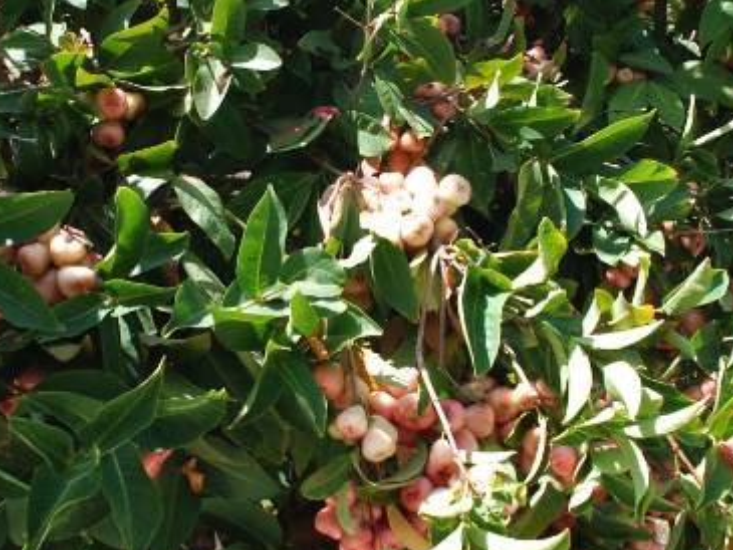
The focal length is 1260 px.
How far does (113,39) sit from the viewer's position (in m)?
1.49

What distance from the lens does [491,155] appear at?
1.61 meters

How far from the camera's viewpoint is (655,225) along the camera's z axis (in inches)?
67.8

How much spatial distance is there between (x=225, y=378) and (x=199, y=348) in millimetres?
47

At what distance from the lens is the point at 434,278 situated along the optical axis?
1.48 m

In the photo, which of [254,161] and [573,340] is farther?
[254,161]

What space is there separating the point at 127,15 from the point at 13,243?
40 centimetres

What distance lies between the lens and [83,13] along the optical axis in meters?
1.75

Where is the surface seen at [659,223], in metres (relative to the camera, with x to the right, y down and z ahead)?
(0.39, -0.07, 1.70)

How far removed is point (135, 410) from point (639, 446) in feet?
1.76

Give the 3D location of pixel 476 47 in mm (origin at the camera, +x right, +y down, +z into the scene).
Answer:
(163, -337, 1854)

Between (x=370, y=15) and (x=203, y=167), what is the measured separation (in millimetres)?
305

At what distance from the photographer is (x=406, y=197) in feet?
4.73

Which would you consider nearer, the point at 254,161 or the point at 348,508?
the point at 348,508

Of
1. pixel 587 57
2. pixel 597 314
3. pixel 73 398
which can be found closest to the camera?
pixel 73 398

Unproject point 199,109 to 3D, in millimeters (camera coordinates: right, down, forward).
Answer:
(-197, -196, 1475)

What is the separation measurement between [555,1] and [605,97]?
0.84 ft

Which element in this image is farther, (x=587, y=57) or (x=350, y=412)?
(x=587, y=57)

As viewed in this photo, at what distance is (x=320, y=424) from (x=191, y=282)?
0.67 feet

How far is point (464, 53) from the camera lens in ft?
6.22

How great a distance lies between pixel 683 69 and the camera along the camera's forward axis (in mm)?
2005

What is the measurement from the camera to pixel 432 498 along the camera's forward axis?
1.27 meters

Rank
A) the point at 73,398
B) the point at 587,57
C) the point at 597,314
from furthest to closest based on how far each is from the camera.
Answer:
the point at 587,57
the point at 597,314
the point at 73,398
